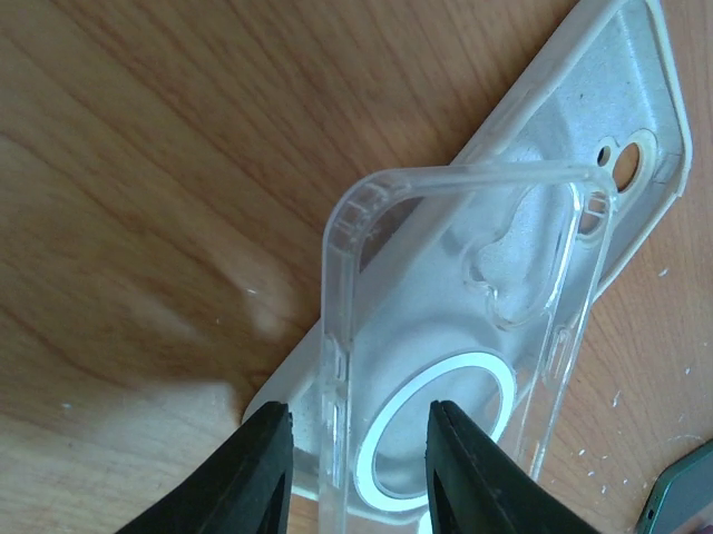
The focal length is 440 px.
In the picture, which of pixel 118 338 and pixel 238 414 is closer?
pixel 118 338

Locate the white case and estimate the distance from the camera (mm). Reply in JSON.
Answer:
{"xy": [608, 142], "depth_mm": 130}

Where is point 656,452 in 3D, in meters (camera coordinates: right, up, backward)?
(0.197, -0.119, -0.279)

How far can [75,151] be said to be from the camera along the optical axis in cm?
6.8

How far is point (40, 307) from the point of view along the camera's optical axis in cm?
7.3

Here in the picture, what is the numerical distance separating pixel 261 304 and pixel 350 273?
2.0 cm

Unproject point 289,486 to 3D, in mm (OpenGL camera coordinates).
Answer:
(-14, -47, -92)

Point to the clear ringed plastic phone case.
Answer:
(462, 345)

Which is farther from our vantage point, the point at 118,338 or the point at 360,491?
the point at 360,491

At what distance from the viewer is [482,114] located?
0.343 ft

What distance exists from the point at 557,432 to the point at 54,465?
189 mm

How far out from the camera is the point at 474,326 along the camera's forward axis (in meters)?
0.127

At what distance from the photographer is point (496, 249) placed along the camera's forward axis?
119 mm

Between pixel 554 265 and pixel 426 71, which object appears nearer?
pixel 426 71

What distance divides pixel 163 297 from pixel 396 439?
7.7 centimetres

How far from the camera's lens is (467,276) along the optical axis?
4.61 inches

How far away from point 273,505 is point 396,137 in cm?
7.9

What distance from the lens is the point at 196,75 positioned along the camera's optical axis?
2.83 inches

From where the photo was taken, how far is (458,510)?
0.070 m
